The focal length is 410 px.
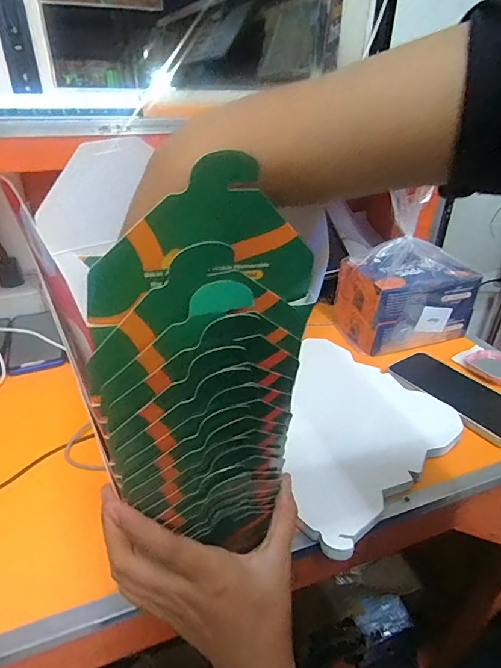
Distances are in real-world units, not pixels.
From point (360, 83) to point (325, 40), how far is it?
2436mm

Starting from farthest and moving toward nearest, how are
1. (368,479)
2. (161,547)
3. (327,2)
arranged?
1. (327,2)
2. (368,479)
3. (161,547)

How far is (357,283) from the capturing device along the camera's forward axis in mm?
599

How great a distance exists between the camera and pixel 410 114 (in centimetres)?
15.3

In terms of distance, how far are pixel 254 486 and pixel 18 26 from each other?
2.625 feet

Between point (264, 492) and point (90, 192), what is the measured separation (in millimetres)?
202

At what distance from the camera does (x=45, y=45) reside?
680mm

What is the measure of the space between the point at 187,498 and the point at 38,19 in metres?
0.802

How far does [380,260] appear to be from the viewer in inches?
24.33

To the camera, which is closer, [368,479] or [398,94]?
[398,94]

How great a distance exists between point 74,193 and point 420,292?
0.492 meters

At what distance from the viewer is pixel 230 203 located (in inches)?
6.02

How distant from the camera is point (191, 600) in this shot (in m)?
0.237

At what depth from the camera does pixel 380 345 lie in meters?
0.595

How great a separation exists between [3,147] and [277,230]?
442 mm

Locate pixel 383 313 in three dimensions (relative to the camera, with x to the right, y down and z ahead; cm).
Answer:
(18.6, -2.8, 57.8)

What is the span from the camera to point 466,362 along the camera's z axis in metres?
0.577

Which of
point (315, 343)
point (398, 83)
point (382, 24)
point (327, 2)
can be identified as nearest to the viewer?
point (398, 83)

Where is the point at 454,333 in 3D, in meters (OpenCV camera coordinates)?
(0.317, -0.001, 0.641)

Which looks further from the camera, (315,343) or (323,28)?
(323,28)

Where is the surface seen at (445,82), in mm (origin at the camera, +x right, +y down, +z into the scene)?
(66, -85, 140)

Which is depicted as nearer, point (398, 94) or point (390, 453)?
point (398, 94)

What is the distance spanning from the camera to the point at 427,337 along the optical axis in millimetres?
620
